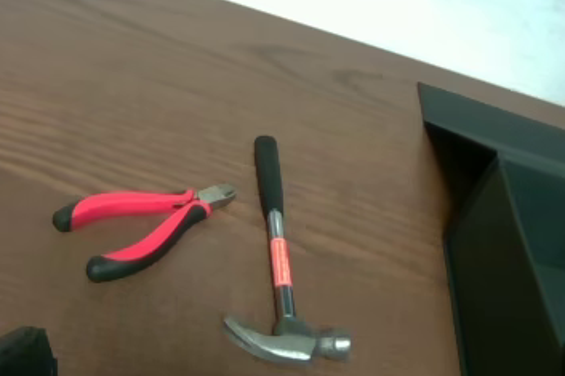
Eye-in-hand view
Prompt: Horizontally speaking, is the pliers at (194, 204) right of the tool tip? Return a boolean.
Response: False

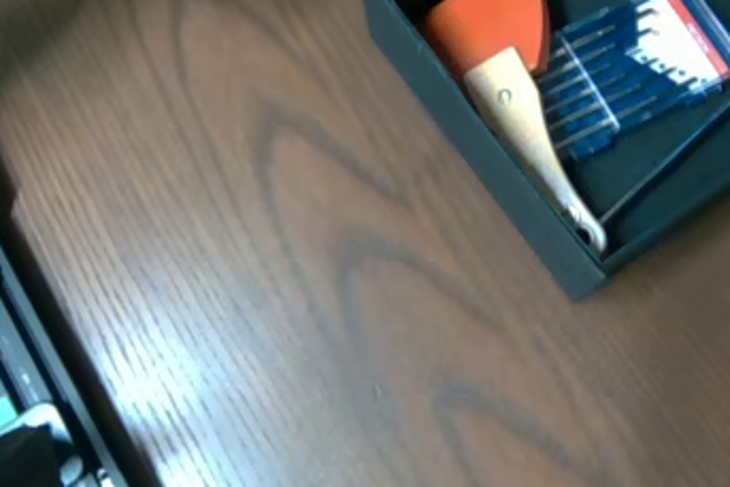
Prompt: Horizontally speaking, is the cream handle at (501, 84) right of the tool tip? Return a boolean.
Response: True

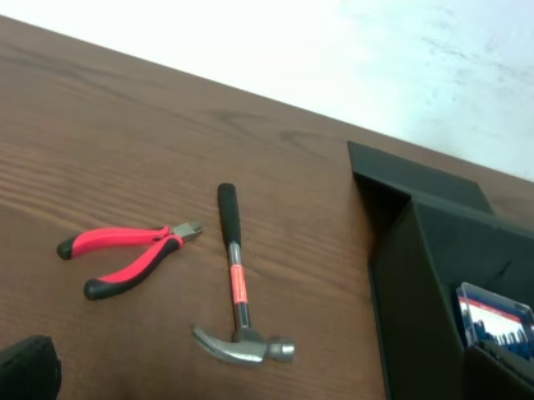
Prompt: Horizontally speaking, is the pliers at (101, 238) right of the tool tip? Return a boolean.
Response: False

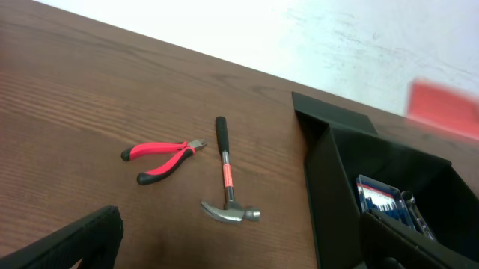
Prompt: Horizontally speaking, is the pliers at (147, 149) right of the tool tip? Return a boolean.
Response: False

